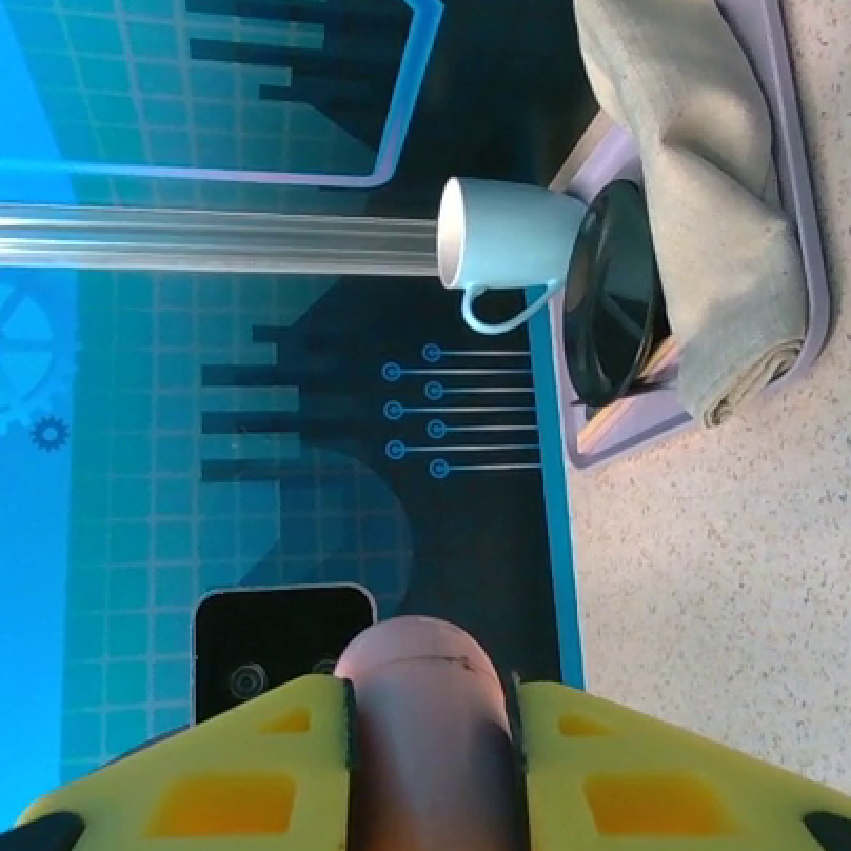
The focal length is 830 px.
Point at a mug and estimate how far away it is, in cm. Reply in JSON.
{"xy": [502, 232], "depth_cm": 59.7}
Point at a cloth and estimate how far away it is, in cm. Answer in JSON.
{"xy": [666, 64], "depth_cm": 40.5}
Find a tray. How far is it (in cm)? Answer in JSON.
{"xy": [643, 420], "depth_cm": 53.4}
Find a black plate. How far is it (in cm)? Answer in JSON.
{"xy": [616, 325], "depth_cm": 55.1}
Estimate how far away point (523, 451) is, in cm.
77.4
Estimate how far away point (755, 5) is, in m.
0.41
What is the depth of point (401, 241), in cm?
77.6
